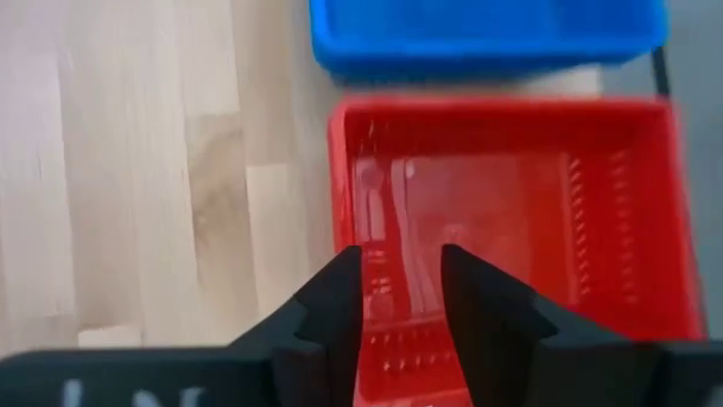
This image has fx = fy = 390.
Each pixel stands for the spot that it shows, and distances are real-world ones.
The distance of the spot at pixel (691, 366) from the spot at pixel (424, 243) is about 12.7 in.
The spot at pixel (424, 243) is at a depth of 14.0 in.
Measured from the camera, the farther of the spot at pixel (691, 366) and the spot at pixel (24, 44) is the spot at pixel (24, 44).
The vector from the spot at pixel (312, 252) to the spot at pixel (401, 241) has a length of 3.2 in.
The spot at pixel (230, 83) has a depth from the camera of 13.4 in.
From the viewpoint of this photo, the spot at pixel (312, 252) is 13.6 in away.
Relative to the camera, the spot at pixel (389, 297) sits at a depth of 13.6 in.
